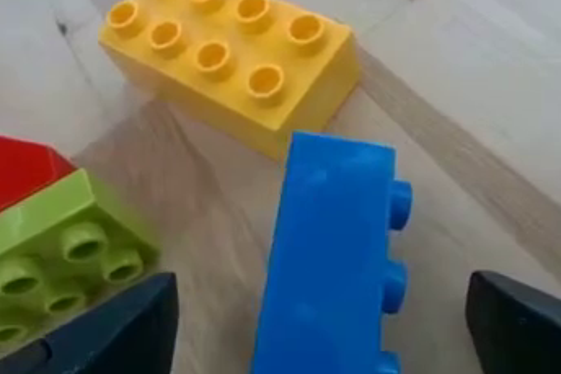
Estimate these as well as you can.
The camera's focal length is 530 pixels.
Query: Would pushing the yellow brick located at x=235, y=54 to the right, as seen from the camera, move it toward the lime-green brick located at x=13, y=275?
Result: no
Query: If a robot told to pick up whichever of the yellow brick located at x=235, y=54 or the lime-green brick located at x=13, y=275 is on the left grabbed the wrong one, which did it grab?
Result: the yellow brick
